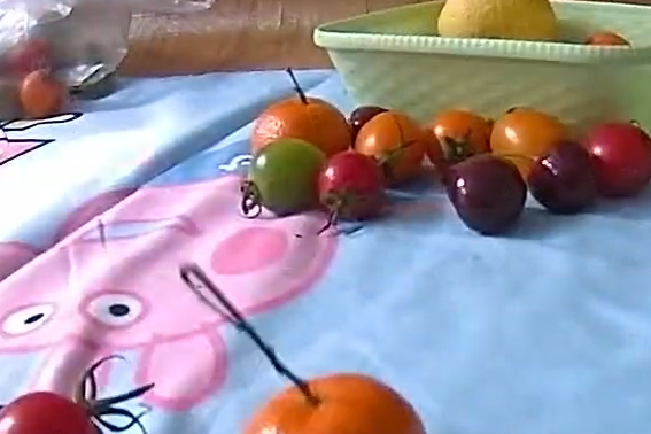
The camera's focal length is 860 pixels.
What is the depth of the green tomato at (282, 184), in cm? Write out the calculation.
Actual size ≈ 3.0 cm
Opposite edges: (277, 214), (290, 138)
Size in pixels = √((290 − 277)² + (214 − 138)²) = 77 px
Distance from the camera = focal length × actual size / size in pixels = 860 × 3.0 / 77 = 33.5 cm
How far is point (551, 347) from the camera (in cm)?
22.7
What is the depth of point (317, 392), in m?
0.152
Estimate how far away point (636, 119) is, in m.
0.337
